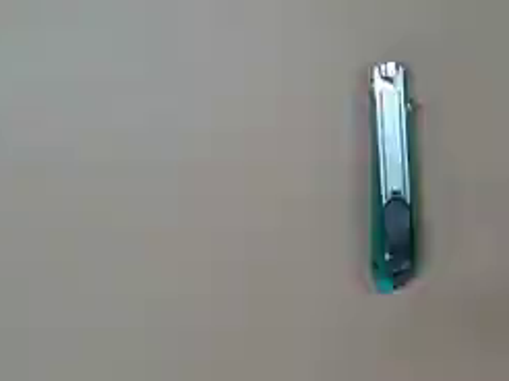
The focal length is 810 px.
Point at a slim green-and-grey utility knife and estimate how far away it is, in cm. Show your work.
Position in the image: (392, 104)
Edge pixels: (389, 62), (395, 288)
Size in the image = √((395 - 389)² + (288 - 62)²) = 226 px
Physical size ≈ 17.0 cm
Depth = focal length × physical size / size in the image = 810 × 17.0 / 226 = 60.9 cm
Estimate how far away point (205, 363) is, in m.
0.653
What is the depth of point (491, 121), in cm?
60.5
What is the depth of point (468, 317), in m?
0.636
